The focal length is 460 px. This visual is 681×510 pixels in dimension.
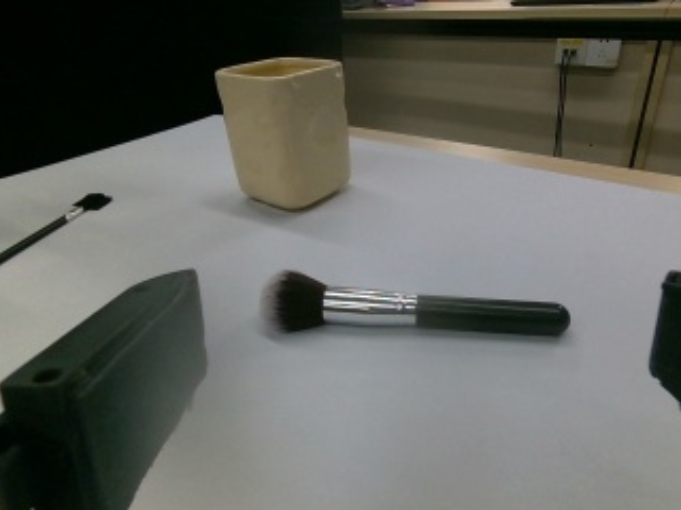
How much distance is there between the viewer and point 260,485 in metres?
0.183

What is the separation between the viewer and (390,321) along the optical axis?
248mm

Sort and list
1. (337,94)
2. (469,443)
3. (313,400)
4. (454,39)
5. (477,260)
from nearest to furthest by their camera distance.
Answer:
(469,443), (313,400), (477,260), (337,94), (454,39)

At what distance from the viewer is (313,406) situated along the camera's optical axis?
212mm

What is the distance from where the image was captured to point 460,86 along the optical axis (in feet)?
4.998

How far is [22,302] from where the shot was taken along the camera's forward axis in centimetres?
31.2

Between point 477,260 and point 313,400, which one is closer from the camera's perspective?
point 313,400

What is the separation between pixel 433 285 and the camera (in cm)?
28.2

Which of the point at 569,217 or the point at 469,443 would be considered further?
the point at 569,217

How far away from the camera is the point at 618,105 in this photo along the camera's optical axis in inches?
49.87

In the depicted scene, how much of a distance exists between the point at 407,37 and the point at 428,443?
1613 millimetres

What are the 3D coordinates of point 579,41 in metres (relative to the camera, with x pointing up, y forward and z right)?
(0.603, 1.238, 0.674)

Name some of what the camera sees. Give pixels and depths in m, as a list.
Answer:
- powder brush (411,309): 0.243 m

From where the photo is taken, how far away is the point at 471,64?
1470 millimetres

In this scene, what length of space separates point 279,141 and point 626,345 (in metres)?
0.268

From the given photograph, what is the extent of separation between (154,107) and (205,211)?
578 mm

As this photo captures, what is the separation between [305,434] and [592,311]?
0.168m

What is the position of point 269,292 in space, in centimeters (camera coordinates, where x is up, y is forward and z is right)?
(-2.0, 25.8, -3.8)
